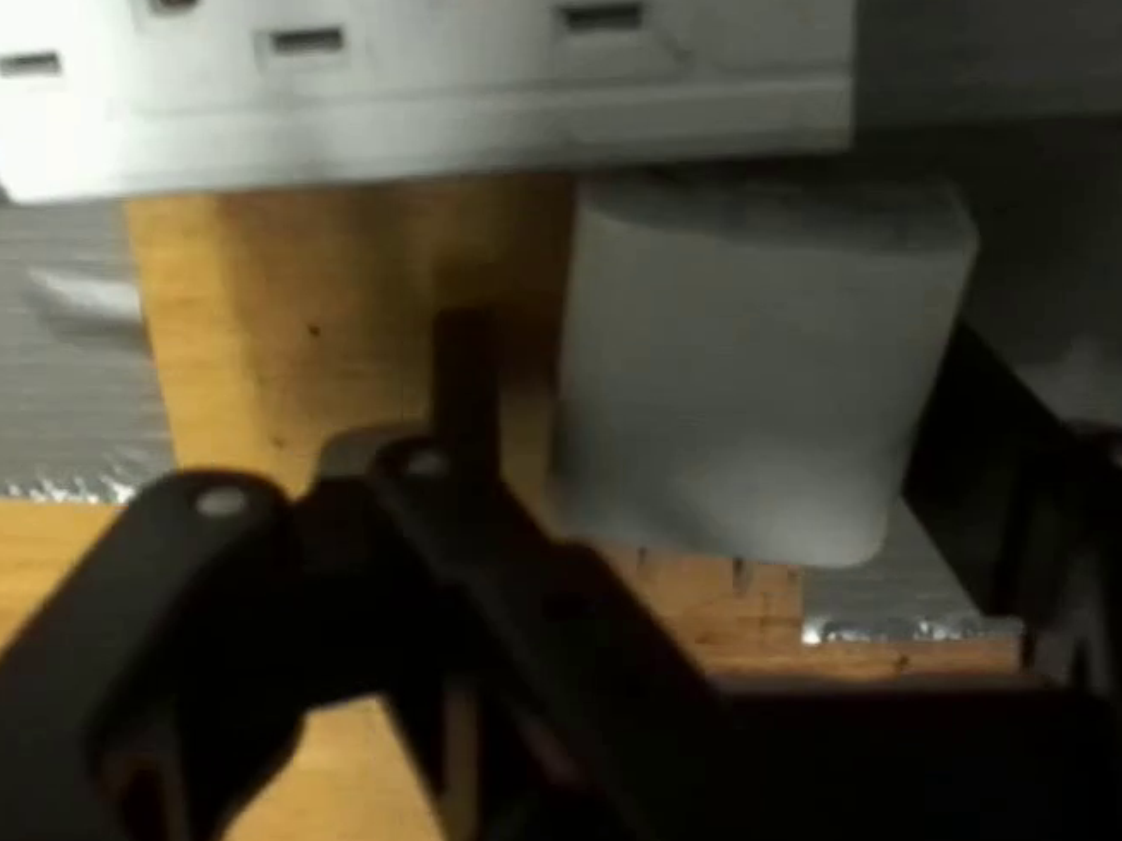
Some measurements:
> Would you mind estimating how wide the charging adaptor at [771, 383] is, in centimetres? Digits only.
4.0
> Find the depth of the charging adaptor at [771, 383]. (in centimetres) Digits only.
13.7
